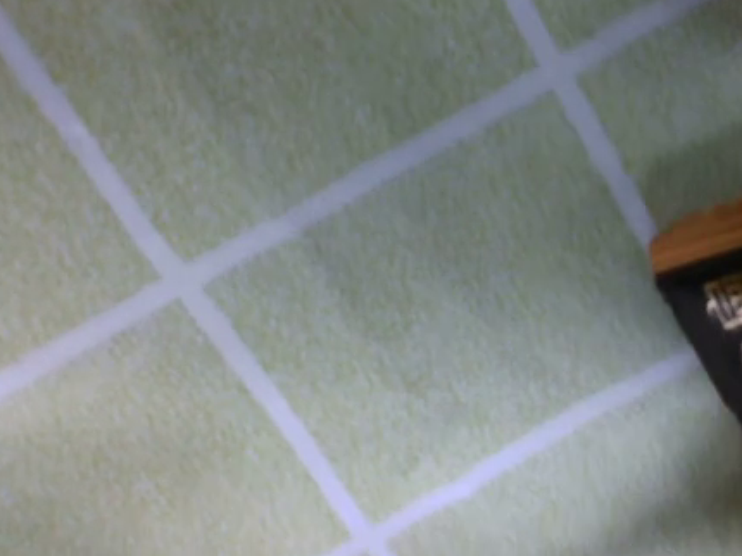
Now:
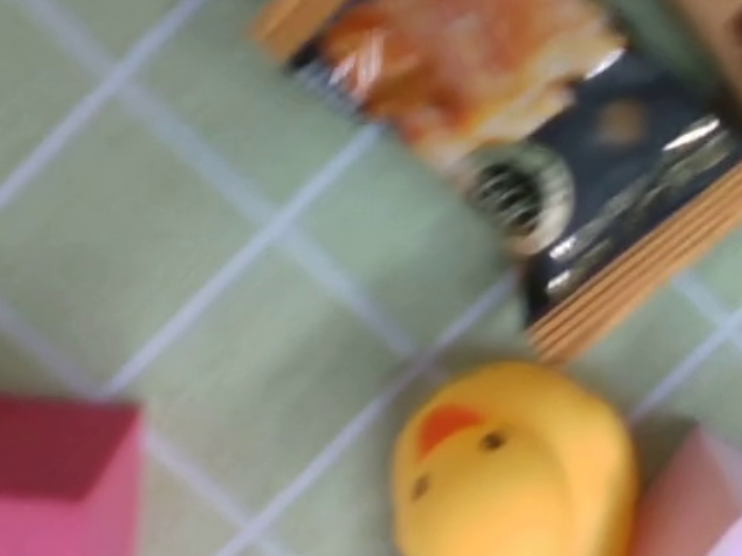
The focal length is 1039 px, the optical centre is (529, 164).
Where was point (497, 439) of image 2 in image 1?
out of view
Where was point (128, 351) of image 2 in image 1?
out of view
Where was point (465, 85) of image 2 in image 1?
out of view
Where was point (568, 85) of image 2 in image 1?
out of view
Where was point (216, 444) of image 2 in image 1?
out of view
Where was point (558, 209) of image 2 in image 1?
out of view
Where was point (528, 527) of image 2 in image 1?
out of view
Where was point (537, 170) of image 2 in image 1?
out of view
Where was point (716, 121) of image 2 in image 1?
out of view
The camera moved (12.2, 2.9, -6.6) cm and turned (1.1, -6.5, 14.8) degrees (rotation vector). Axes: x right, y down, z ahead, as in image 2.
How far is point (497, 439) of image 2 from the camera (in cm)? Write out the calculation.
Match in image 1: out of view, so can't triangulate
Depth ≈ 18.2 cm
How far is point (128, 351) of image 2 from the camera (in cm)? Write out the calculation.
Match in image 1: out of view, so can't triangulate
Depth ≈ 21.1 cm
